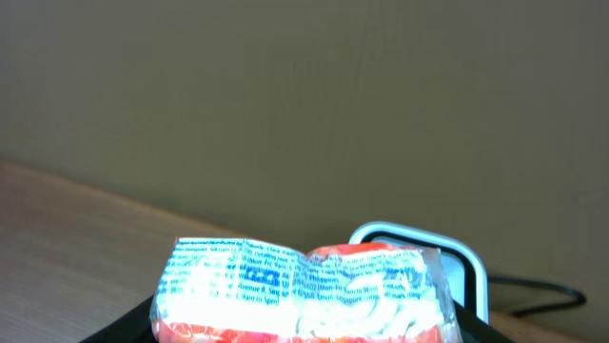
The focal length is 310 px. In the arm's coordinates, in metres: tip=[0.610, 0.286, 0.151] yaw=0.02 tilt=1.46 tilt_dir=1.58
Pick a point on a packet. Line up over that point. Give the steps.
Packet: at (245, 291)
Where the gripper would land: below the image
Gap right in the image ≈ -0.013 m
Gap up in the image ≈ -0.017 m, after correcting for the viewing angle (in raw pixels, the point is above the landing spot)
Image right, in the arm's axes = (cos(yaw), sin(yaw)) = (cos(0.02), sin(0.02)) = (1.000, 0.020)
Image up, in the arm's axes = (-sin(yaw), cos(yaw)) = (-0.020, 1.000)
Move = gap right · image right + gap up · image up = -0.013 · (1.000, 0.020) + (-0.017) · (-0.020, 1.000) = (-0.013, -0.017) m
New position = tip + move = (0.610, 0.286) + (-0.013, -0.017) = (0.597, 0.269) m
Distance to move = √((-0.013)² + (-0.017)²) = 0.021 m
Lined up already (within 0.02 m)? 0.021 ≥ 0.02, so no
